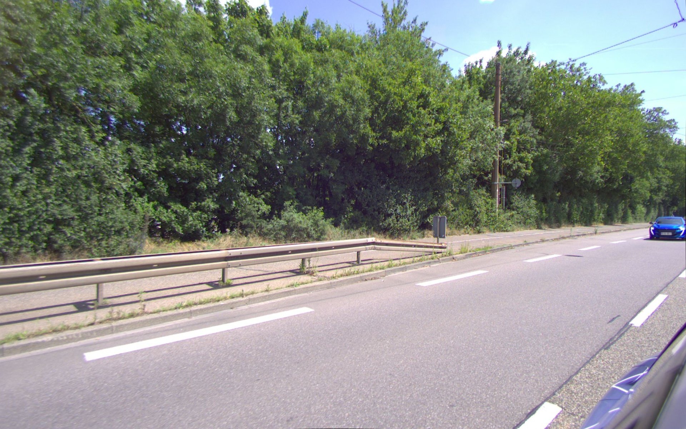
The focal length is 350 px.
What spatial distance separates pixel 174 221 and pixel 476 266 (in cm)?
854

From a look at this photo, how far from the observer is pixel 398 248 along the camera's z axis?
10380 millimetres

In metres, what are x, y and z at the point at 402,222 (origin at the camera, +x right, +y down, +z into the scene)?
(3.00, 0.55, 16.50)

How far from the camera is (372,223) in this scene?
15377 mm

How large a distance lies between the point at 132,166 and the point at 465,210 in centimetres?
1776

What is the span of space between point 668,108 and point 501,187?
35.0 m

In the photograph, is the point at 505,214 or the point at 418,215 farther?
the point at 505,214

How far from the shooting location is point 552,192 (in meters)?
32.5

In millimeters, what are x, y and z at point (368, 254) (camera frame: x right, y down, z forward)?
(938, 1318, 11155)

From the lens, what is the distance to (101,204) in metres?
8.16

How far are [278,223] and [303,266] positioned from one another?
4338 mm

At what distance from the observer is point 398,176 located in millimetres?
17075

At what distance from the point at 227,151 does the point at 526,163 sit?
23.2m

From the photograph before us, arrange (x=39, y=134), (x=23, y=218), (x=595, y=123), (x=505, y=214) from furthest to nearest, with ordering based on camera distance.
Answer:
(x=595, y=123)
(x=505, y=214)
(x=39, y=134)
(x=23, y=218)

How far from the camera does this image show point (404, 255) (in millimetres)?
11305

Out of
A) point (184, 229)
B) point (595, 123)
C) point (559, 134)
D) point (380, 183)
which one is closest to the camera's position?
point (184, 229)

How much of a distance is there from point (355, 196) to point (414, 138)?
3699mm

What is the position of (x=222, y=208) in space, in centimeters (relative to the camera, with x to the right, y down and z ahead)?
(-387, -7, 1188)

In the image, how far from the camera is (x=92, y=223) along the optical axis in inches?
314

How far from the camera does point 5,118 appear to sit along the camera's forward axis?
708cm

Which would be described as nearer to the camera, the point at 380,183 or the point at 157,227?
the point at 157,227

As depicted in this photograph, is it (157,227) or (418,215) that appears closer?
(157,227)

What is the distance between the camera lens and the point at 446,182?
66.7ft
